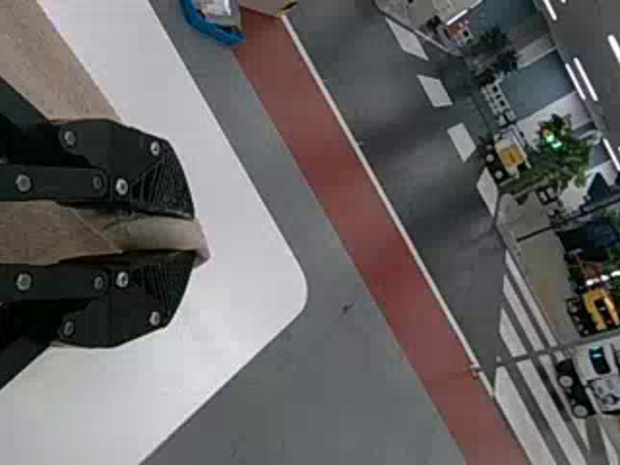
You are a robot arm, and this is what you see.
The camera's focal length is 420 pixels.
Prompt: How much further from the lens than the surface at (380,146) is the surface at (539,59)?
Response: 8.54 m.

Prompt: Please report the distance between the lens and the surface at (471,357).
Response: 3.01 m.

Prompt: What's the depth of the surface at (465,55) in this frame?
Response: 12.63 m.

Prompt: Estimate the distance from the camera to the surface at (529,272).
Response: 6.29 m.

